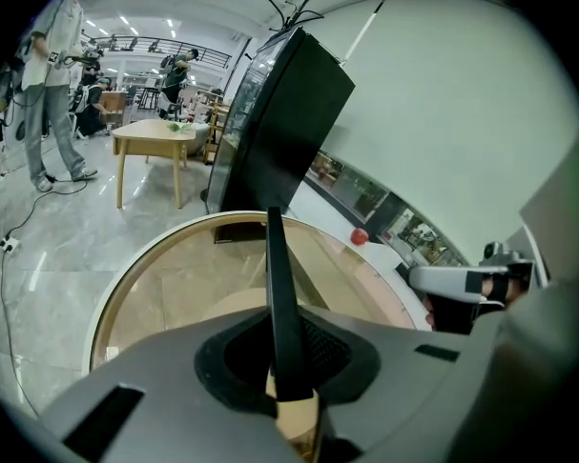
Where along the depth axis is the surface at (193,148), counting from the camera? 58.8 inches
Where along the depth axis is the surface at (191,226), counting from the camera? 8.7 inches
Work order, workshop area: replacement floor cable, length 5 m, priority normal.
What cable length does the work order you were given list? 5 m
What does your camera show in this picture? It shows a wide-angle view of a bright indoor workspace, with a round glass-topped table in front of the gripper, a tall black cabinet-like object behind it and people in the background.
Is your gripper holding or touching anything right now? I can't see anything held in the gripper.
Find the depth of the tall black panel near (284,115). 19.1 inches
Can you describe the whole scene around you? You are in a large, bright room with a shiny tiled floor and a pale wall on the right. A round glass-topped table is close in front of you, with a tall black cabinet-like object beyond it and a small wooden table farther back. Several people are on the left side of the room, and a cable runs along the floor.
